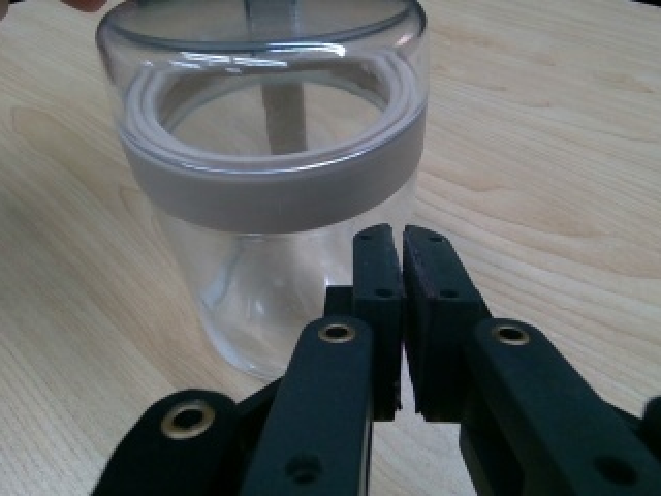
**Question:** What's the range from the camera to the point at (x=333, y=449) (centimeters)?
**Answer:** Its depth is about 5.0 cm.

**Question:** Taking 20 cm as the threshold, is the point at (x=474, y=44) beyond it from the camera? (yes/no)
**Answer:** Yes

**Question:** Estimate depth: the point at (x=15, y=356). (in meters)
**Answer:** 0.174 m or so.

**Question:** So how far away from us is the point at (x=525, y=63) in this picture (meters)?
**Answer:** Somewhere near 0.324 m.

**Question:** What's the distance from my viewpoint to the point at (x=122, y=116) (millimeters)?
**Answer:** Around 111 mm.

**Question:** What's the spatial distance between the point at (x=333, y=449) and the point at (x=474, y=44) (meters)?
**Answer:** I'd say 0.366 m.

